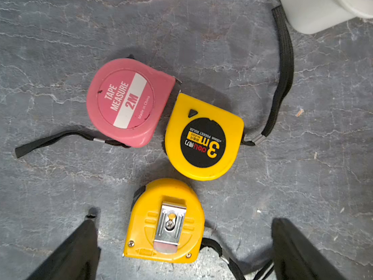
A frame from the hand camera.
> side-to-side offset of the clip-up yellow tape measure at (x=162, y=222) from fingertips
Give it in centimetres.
left 1.4
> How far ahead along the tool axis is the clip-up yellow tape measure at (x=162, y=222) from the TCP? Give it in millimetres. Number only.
51
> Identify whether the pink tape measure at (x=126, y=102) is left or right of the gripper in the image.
left
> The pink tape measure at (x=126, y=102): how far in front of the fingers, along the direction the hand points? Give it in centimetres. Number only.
9.1
